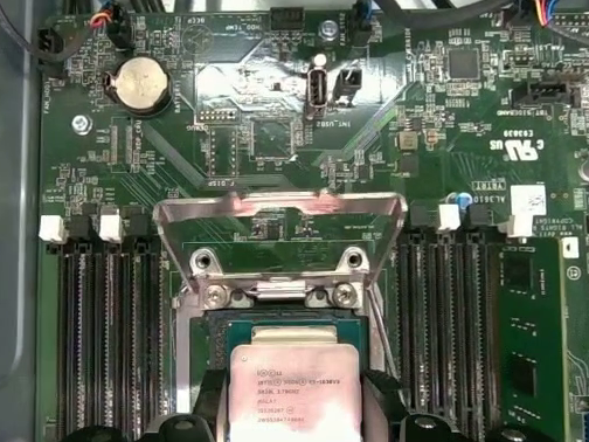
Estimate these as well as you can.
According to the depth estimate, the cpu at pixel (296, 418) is 0.152 m from the camera.
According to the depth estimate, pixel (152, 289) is 0.168 m from the camera.
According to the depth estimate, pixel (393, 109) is 0.178 m from the camera.
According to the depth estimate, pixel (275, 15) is 0.175 m from the camera.
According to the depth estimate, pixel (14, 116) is 0.157 m from the camera.
